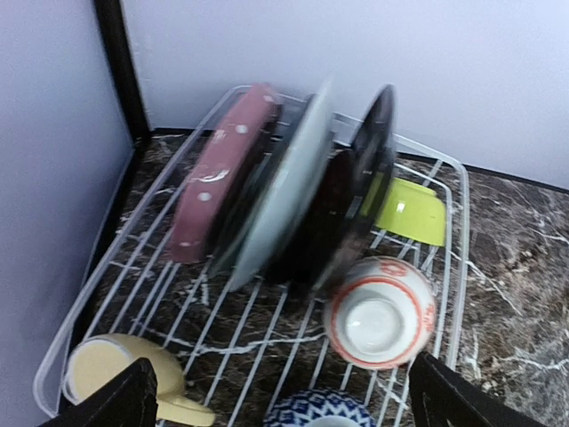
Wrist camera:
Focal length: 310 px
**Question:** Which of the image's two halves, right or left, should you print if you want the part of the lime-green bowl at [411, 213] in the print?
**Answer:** right

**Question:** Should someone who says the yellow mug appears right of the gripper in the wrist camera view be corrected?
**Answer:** yes

